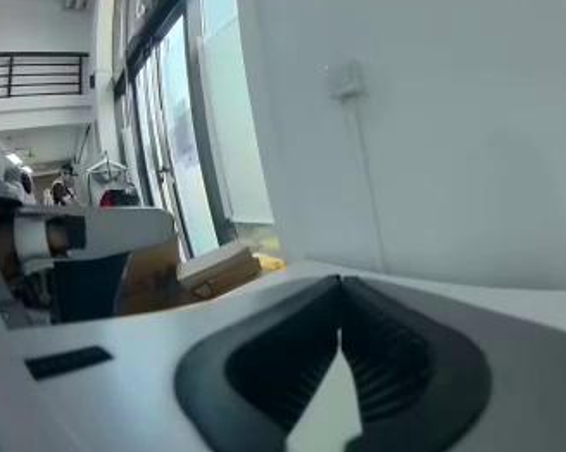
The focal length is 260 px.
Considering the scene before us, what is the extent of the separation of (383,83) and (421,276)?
48.4cm

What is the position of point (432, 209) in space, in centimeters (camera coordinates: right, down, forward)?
(32.8, -2.2, 51.8)

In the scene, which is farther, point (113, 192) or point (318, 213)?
point (113, 192)

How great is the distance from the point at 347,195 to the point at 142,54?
3.022 m

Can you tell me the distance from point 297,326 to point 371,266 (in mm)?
647

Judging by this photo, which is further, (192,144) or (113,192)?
(113,192)

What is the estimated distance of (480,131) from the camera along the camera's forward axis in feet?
1.256

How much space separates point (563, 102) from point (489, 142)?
0.541 feet

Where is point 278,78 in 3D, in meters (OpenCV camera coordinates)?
(-0.030, -0.443, 0.710)

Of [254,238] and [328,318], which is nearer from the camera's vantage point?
[328,318]

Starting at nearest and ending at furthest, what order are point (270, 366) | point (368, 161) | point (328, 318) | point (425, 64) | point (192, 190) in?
1. point (270, 366)
2. point (328, 318)
3. point (425, 64)
4. point (368, 161)
5. point (192, 190)

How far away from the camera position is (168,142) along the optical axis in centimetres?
229.2

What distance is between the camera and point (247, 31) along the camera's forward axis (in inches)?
28.65

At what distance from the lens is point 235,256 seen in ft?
3.022

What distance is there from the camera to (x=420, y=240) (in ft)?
1.860

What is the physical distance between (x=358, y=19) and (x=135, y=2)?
3928 mm

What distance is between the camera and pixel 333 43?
0.540 m

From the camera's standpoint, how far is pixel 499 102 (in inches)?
13.17

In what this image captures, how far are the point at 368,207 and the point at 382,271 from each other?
0.182 metres

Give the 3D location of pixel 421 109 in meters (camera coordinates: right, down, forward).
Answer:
(0.291, -0.237, 0.452)

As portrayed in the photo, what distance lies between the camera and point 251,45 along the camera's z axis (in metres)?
0.734

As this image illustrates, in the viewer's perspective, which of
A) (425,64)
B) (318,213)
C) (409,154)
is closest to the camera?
(425,64)

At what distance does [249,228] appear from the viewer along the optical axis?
5.667 feet
